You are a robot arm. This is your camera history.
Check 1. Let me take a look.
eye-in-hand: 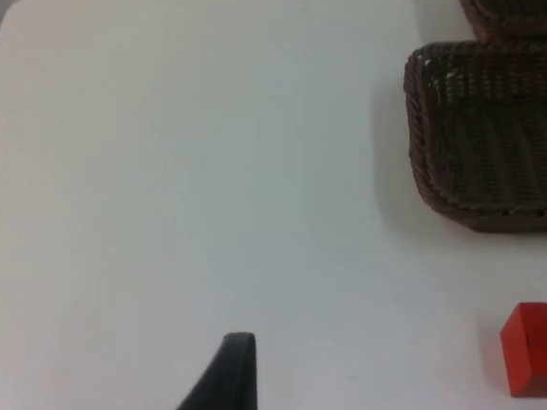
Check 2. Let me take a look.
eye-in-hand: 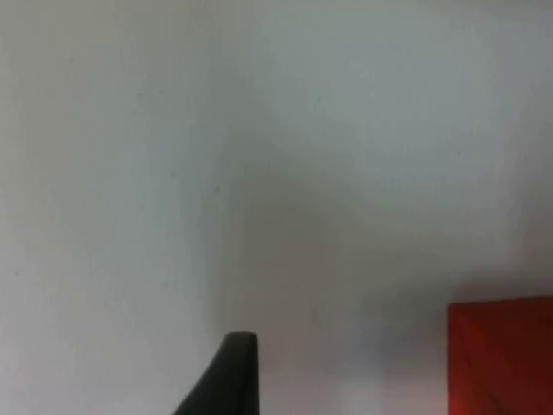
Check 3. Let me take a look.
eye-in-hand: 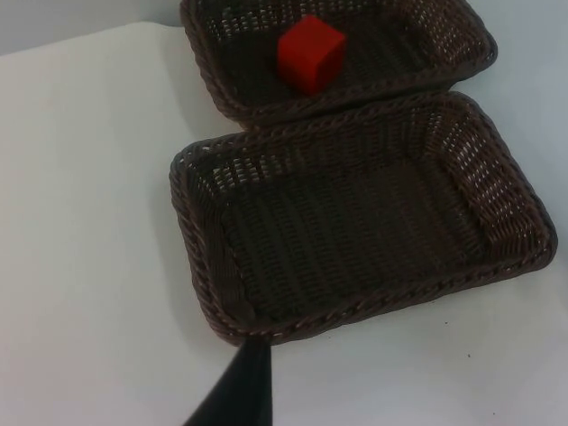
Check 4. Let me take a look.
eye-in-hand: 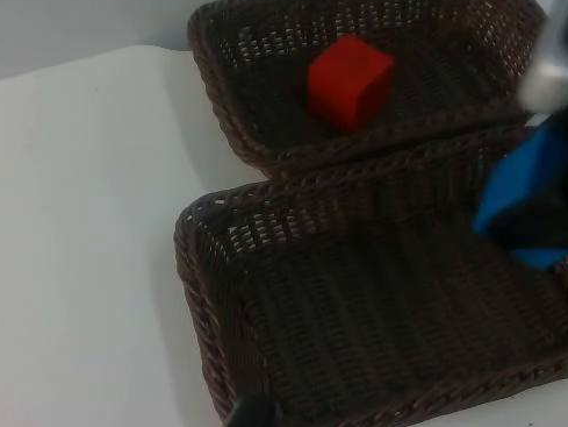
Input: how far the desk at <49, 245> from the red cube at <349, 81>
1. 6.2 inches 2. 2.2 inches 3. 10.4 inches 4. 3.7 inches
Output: 3
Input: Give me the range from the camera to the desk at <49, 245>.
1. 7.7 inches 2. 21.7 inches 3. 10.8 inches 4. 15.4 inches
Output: 2
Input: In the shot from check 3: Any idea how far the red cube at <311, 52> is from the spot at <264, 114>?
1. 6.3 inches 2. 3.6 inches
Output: 2
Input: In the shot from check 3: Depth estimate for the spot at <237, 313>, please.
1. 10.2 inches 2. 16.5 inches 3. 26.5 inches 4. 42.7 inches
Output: 2
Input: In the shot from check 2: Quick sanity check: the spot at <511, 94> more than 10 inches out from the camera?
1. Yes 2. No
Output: 2
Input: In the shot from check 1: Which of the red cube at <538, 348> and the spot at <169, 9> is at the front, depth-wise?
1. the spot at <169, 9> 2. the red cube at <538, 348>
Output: 2
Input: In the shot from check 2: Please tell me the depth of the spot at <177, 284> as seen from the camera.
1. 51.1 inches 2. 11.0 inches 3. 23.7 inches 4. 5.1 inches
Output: 4
